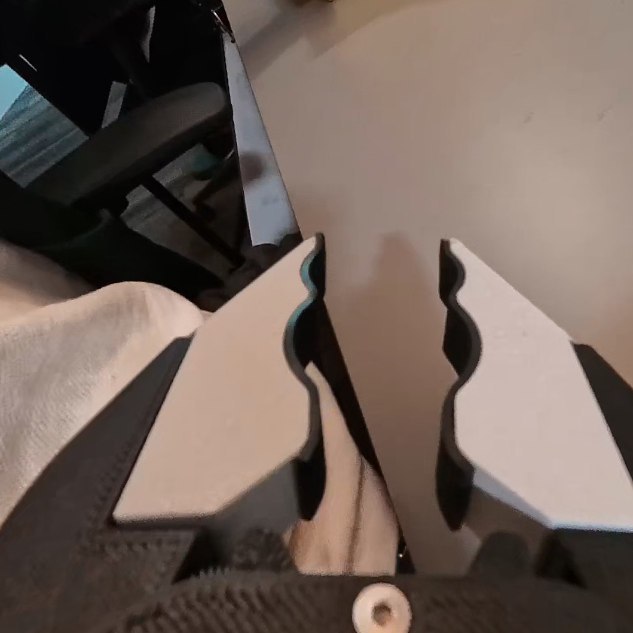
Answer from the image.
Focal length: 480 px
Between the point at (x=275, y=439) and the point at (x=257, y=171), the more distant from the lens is the point at (x=257, y=171).
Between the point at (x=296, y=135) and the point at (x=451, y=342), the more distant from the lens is the point at (x=296, y=135).
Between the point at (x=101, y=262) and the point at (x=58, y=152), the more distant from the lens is the point at (x=58, y=152).
